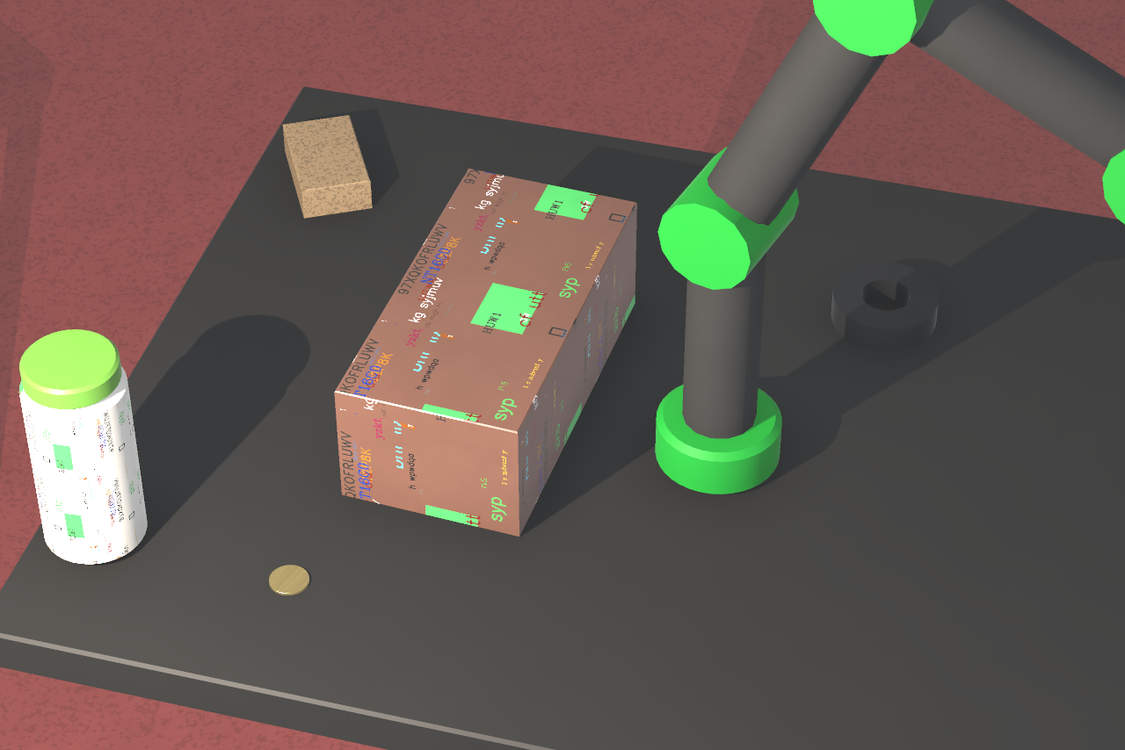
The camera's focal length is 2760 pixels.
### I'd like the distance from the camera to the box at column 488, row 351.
1.66 m.

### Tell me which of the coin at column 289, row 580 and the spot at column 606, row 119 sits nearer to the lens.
The coin at column 289, row 580.

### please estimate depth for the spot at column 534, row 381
1.64 m.

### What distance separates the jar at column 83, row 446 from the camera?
1.58 m.

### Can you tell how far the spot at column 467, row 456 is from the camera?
1.63 m.

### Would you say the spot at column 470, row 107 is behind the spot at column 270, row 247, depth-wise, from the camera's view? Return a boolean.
True

